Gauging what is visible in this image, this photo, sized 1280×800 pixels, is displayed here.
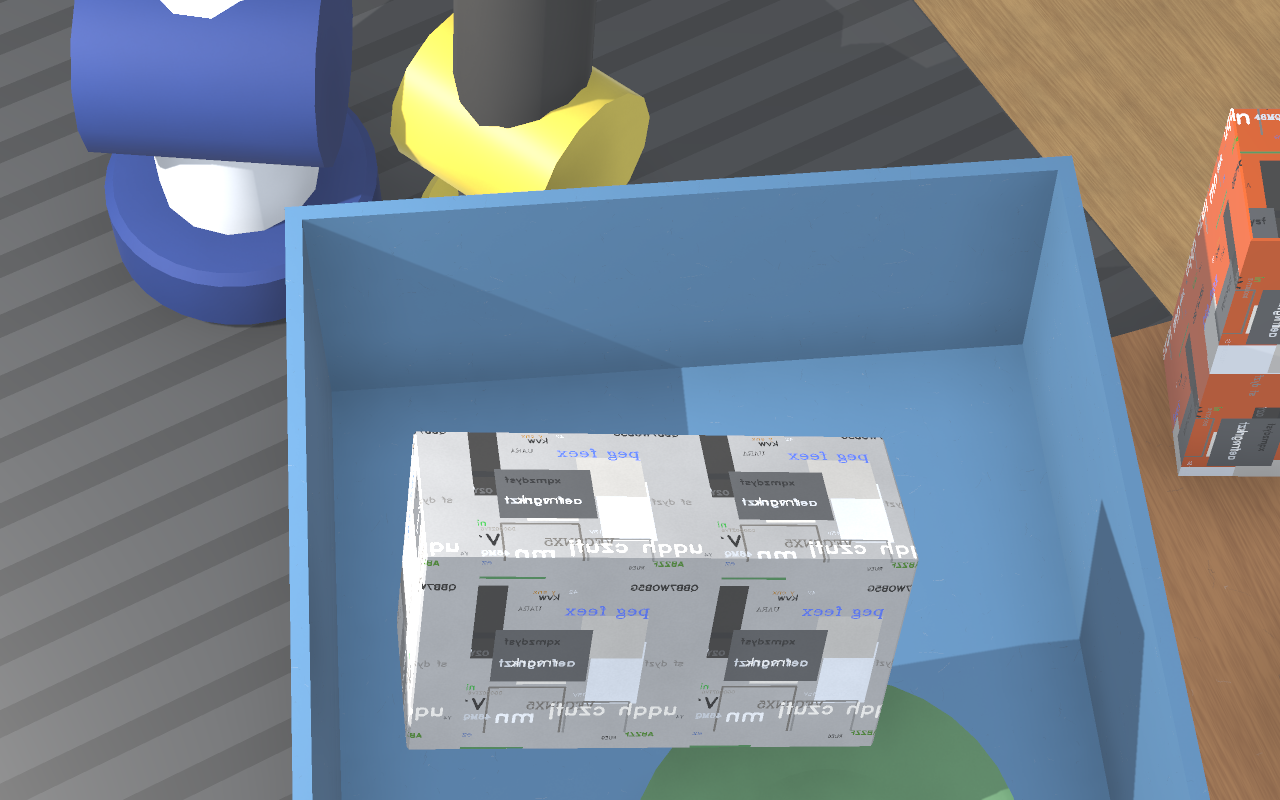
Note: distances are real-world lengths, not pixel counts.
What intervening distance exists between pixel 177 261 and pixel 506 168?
6.25 inches

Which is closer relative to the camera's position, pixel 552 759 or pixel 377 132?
pixel 552 759

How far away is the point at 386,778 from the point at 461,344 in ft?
0.600

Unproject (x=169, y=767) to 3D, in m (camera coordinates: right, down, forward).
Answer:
(-0.178, 0.139, 1.039)

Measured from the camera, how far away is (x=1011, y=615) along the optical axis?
1072 millimetres

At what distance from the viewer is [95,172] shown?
1196 millimetres

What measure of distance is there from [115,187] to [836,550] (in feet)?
1.281

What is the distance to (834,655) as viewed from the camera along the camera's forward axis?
3.106ft

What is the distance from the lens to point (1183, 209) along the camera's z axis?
225.7 cm

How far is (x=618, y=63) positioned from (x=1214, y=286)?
1.038 ft

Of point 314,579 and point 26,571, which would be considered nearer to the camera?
point 314,579

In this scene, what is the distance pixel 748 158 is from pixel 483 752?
0.307 metres

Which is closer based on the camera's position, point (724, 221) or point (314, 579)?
point (314, 579)

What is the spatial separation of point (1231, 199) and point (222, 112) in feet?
1.255

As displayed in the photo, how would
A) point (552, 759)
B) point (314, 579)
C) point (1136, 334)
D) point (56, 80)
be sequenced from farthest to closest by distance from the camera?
1. point (56, 80)
2. point (1136, 334)
3. point (552, 759)
4. point (314, 579)

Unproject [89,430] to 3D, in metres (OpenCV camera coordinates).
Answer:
(-0.225, 0.012, 1.123)

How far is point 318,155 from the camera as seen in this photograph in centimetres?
107.1

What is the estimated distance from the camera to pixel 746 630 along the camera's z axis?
0.934 meters

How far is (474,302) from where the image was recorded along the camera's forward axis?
1085mm

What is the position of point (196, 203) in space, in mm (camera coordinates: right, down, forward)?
(-181, -80, 1122)

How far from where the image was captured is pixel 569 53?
1030mm

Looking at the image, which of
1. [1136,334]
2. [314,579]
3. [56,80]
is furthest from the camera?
[56,80]

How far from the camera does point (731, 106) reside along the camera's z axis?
1217mm
